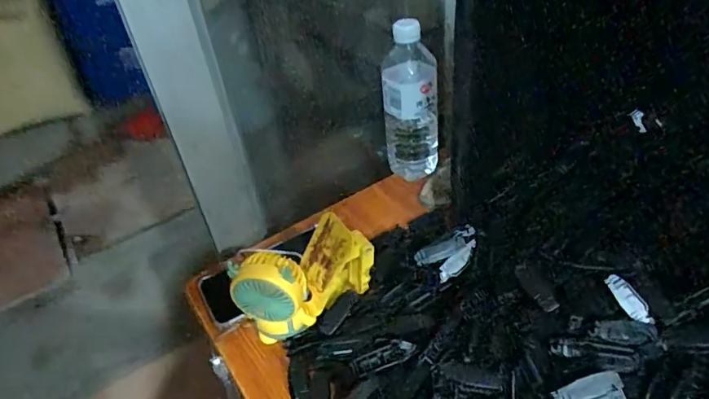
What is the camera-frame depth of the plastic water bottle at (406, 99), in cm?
65.6
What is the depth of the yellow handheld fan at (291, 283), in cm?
48.9
